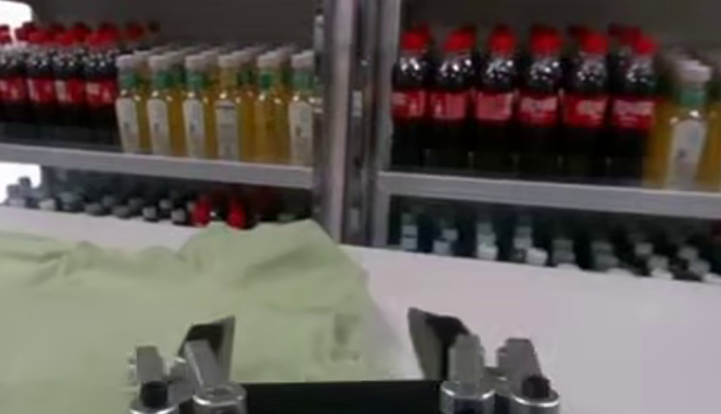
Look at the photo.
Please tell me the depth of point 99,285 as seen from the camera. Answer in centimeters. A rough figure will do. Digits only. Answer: 43
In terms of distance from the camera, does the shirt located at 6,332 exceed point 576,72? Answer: No
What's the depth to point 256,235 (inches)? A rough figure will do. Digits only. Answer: 20
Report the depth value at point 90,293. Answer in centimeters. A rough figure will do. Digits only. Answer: 41
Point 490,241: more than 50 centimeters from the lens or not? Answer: Yes
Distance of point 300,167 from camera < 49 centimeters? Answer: No
